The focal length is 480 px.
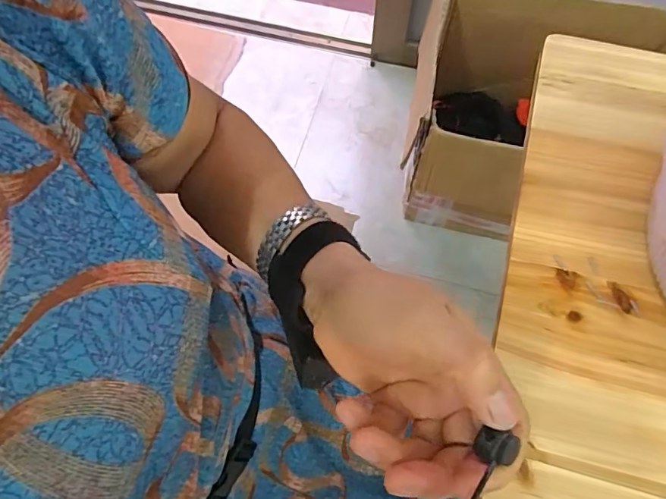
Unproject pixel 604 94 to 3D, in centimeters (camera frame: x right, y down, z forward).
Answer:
(24.8, -14.2, 43.8)

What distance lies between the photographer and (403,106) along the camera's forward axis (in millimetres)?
1358

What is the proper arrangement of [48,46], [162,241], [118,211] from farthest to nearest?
[162,241]
[118,211]
[48,46]

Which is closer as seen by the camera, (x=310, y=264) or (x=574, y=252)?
(x=310, y=264)

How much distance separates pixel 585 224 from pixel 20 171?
1.248 feet

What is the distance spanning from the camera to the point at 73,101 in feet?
0.655

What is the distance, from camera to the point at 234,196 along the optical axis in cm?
32.9

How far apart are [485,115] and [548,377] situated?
3.426 feet

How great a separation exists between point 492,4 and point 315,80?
1.866 ft

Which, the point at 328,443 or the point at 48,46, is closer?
the point at 48,46

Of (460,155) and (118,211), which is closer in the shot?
(118,211)

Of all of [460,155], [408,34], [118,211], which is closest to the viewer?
[118,211]

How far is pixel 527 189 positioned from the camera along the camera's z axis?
398 millimetres

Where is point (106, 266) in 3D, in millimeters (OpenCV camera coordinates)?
(-102, 8, 216)

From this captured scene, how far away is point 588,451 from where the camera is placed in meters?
0.321

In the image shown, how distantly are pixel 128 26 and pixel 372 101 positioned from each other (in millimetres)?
1221

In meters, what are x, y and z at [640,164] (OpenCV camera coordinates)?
(0.260, -0.072, 0.405)

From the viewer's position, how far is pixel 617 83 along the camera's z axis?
441 mm

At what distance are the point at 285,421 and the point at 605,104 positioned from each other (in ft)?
1.404

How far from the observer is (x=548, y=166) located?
405 millimetres

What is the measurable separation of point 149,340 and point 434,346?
0.139 m

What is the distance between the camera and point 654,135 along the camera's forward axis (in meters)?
0.412

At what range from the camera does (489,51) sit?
3.821ft
